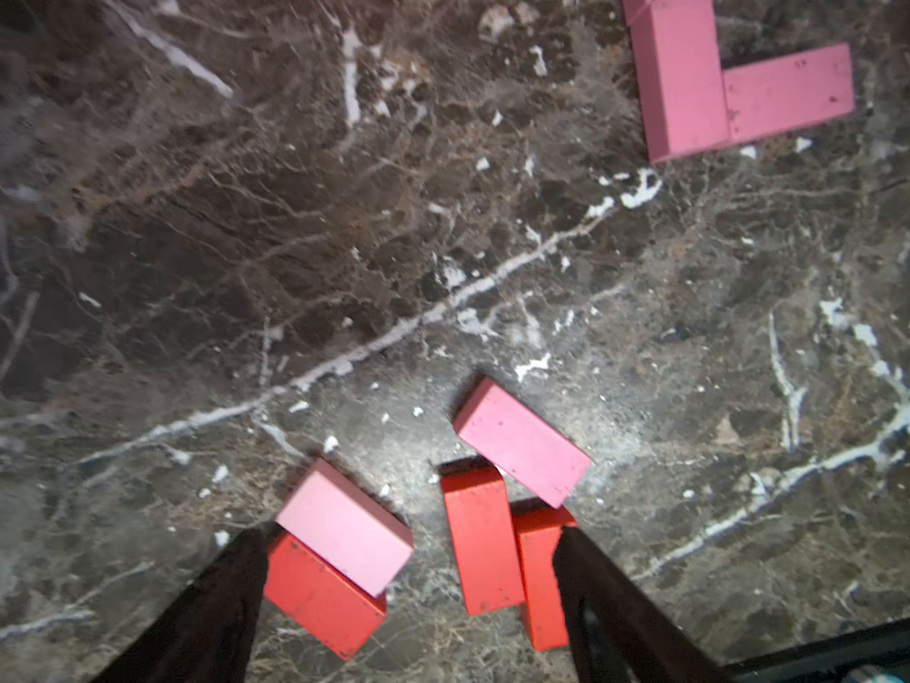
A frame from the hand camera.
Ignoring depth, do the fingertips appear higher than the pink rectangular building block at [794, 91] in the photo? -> no
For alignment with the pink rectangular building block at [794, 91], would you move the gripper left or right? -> right
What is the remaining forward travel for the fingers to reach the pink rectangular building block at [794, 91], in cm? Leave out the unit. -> 13.8
